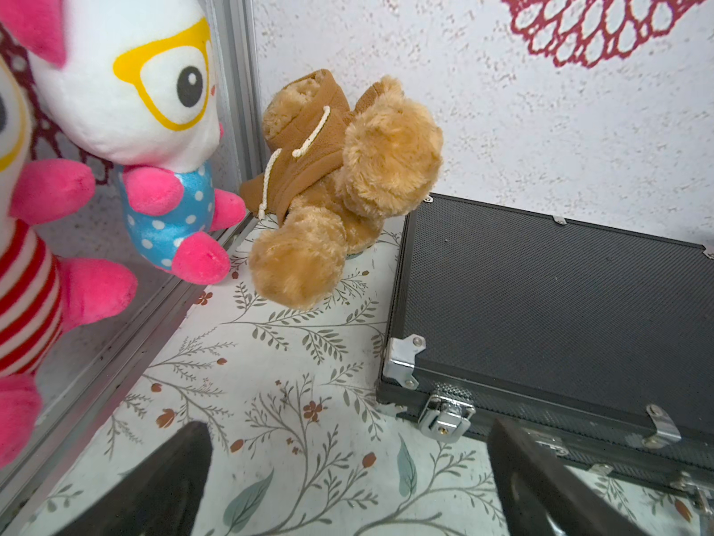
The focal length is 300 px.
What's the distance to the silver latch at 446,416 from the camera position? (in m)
0.173m

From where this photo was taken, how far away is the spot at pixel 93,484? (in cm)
17.1cm

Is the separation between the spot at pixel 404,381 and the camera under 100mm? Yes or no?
no

